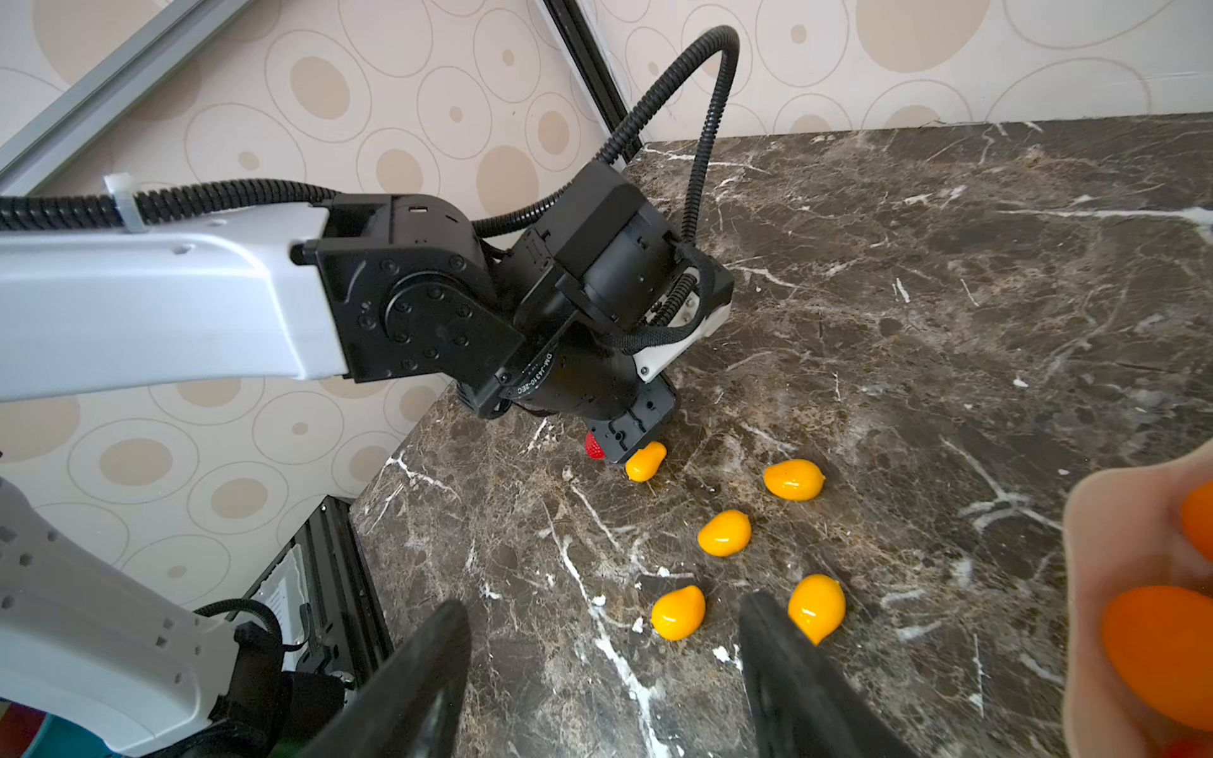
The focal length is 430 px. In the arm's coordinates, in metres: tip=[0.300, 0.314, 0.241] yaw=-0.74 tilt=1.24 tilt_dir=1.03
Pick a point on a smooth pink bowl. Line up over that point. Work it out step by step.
Smooth pink bowl: pixel (1082, 558)
Going straight down, the gripper lands at: (798, 708)
Offset right in the picture ~ 0.138 m
Offset up in the picture ~ 0.038 m
Picture right, in the arm's axes = (cos(yaw), sin(yaw)) = (cos(-0.74), sin(-0.74)) = (0.738, -0.674)
Picture up, in the arm's axes = (-sin(yaw), cos(yaw)) = (0.674, 0.738)
Move = offset right * picture right + offset up * picture up = 0.138 * (0.738, -0.674) + 0.038 * (0.674, 0.738) = (0.127, -0.065) m
New position = tip + move = (0.300, 0.314) + (0.127, -0.065) = (0.427, 0.249) m
Distance to move = sqrt(0.127**2 + (-0.065)**2) = 0.143 m
Already lined up (within 0.02 m)? 0.143 >= 0.02, so no
